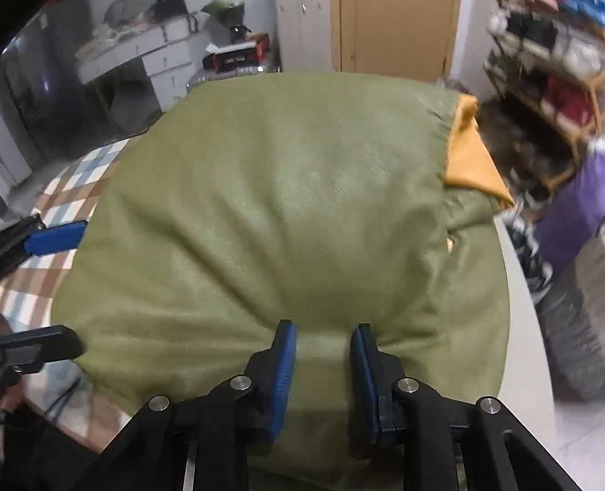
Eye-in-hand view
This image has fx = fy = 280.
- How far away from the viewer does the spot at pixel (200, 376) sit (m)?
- Looks like 0.106 metres.
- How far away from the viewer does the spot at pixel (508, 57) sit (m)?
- Looks like 0.641 metres.
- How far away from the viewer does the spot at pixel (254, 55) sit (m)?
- Looks like 1.076 metres.
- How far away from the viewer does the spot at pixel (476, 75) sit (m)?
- Looks like 1.262 metres.
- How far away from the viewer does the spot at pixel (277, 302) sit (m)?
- Looks like 0.123 metres.
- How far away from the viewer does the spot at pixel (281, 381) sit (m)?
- Looks like 0.082 metres.
